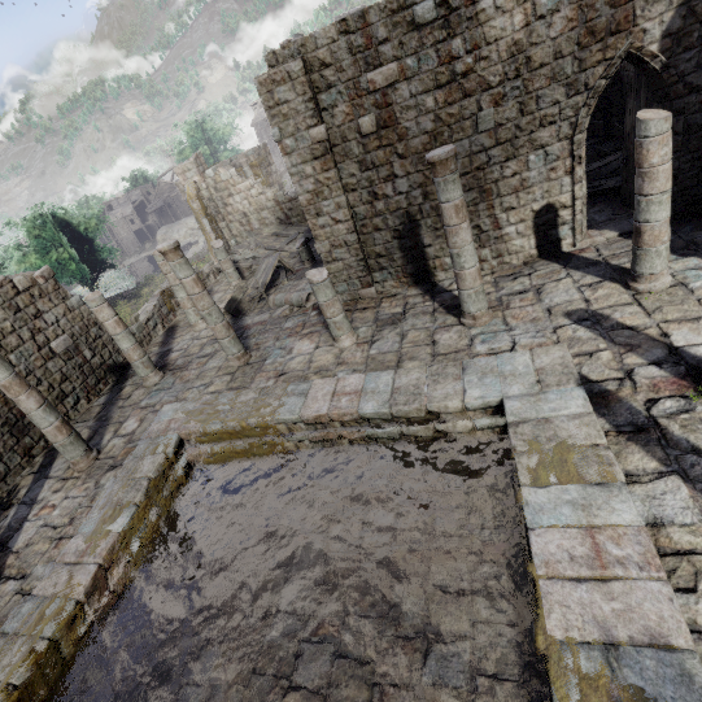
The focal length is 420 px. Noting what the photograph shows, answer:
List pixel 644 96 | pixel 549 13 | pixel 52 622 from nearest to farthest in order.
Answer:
1. pixel 52 622
2. pixel 549 13
3. pixel 644 96

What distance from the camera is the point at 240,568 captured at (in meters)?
6.89

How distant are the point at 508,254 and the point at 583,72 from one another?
4289 millimetres

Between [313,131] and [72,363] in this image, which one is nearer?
[313,131]

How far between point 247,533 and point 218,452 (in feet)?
9.11

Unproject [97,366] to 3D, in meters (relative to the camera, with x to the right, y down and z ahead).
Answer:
(-9.16, 0.58, 14.52)

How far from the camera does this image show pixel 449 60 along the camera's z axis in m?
9.84

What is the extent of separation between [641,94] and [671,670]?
11822mm

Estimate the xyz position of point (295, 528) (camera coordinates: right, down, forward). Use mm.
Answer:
(-1000, 3149, 7198)

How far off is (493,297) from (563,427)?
5226 mm

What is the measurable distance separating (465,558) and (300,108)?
10458 millimetres

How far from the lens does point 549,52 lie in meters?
9.50

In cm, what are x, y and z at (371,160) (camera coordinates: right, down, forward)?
(52, -505, 1125)

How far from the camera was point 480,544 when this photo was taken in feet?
19.5

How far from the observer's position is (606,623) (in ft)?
13.9

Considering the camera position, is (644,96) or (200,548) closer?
(200,548)

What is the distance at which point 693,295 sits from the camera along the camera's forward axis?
8.44m

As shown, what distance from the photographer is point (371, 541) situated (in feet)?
21.4

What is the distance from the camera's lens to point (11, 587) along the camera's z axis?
8034 millimetres

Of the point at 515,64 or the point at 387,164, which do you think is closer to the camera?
the point at 515,64

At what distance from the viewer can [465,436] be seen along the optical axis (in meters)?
7.72

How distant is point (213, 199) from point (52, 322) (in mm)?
12039

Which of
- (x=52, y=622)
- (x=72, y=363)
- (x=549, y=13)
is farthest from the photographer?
(x=72, y=363)
